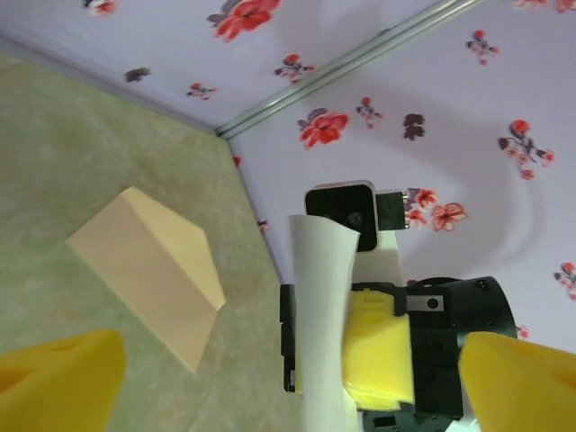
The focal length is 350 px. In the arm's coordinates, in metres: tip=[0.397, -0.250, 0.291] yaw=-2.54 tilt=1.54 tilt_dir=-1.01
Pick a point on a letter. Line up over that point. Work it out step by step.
Letter: pixel (322, 306)
Spot straight below the gripper: left of the image
Error right in the image: about 0.022 m
Error up in the image: about 0.025 m
Image right, in the arm's axes = (cos(yaw), sin(yaw)) = (cos(-2.54), sin(-2.54)) = (-0.824, -0.566)
Image up, in the arm's axes = (-sin(yaw), cos(yaw)) = (0.566, -0.824)
Move = error right * image right + error up * image up = 0.022 * (-0.824, -0.566) + 0.025 * (0.566, -0.824) = (-0.004, -0.033) m
Goal = tip + move = (0.397, -0.250) + (-0.004, -0.033) = (0.393, -0.283) m
Length of the move = sqrt((-0.004)^2 + (-0.033)^2) = 0.033 m
Lined up before moving (within 0.02 m)? 0.033 >= 0.02, so no
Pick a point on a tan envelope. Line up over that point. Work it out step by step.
Tan envelope: pixel (148, 270)
Spot straight below the gripper: left of the image
Error right in the image: about 0.093 m
Error up in the image: about 0.270 m
Image right, in the arm's axes = (cos(yaw), sin(yaw)) = (cos(-2.54), sin(-2.54)) = (-0.824, -0.566)
Image up, in the arm's axes = (-sin(yaw), cos(yaw)) = (0.566, -0.824)
Move = error right * image right + error up * image up = 0.093 * (-0.824, -0.566) + 0.270 * (0.566, -0.824) = (0.076, -0.275) m
Goal = tip + move = (0.397, -0.250) + (0.076, -0.275) = (0.473, -0.525) m
Length of the move = sqrt(0.076^2 + (-0.275)^2) = 0.285 m
Lined up before moving (within 0.02 m)? 0.285 >= 0.02, so no
